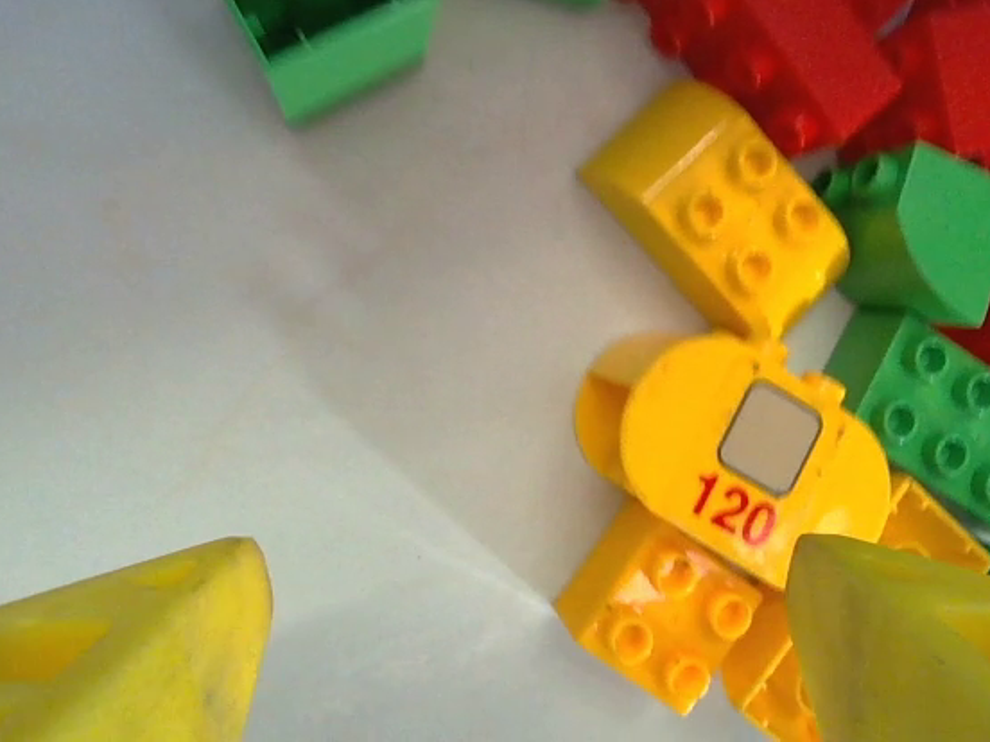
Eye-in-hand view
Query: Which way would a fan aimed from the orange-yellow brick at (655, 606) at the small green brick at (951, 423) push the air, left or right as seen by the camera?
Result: right
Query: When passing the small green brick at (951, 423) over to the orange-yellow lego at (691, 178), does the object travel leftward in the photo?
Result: yes
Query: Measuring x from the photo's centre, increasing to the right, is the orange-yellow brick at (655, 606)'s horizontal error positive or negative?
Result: positive
